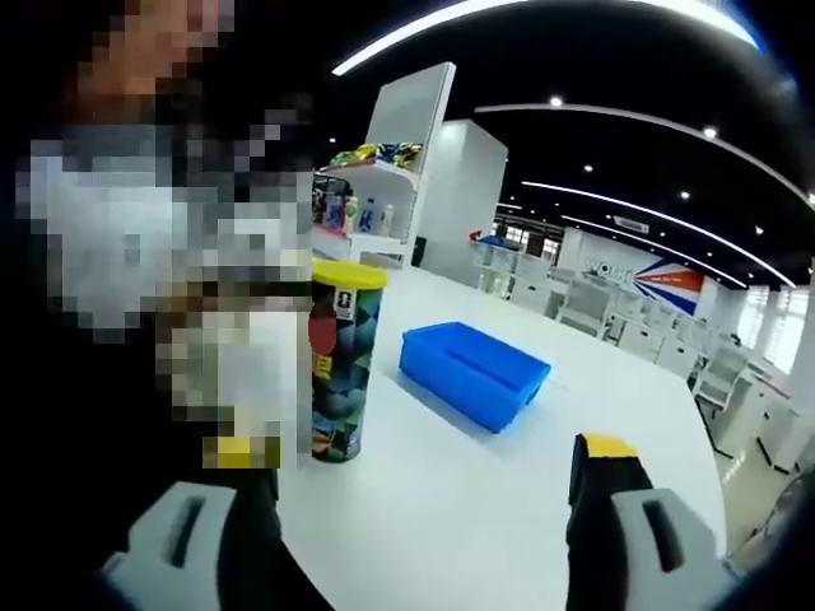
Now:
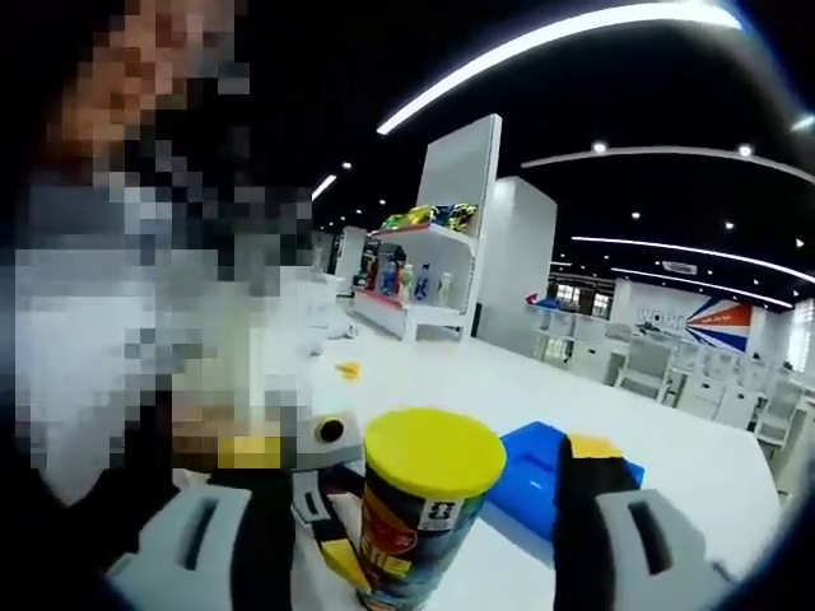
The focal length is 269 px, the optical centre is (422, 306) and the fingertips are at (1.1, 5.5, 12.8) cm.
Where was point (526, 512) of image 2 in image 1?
[443, 387]
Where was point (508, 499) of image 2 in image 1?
[428, 377]
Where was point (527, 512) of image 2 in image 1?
[444, 387]
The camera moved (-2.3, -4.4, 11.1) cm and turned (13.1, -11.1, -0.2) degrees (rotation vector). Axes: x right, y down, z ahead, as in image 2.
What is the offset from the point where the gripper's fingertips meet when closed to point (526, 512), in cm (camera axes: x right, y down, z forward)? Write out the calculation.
Same point in image 1: (443, 387)
Lens distortion: too large to triangulate
Depth by eye ~ 24.7 cm
Right of the camera ~ 13.2 cm
Down from the camera ~ 26.2 cm
From the fingertips = (right, down, depth) - fingertips = (13.2, 26.2, 24.7) - (1.1, 5.5, 12.8) = (12.1, 20.7, 11.9) cm
Would the fingertips close on that exact spot? no
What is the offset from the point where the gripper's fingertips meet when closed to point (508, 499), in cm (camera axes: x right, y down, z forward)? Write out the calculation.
Same point in image 1: (428, 377)
Lens distortion: too large to triangulate
Depth by eye ~ 27.2 cm
Right of the camera ~ 11.3 cm
Down from the camera ~ 25.4 cm
From the fingertips = (right, down, depth) - fingertips = (11.3, 25.4, 27.2) - (1.1, 5.5, 12.8) = (10.2, 19.9, 14.4) cm
Would the fingertips close on that exact spot? no
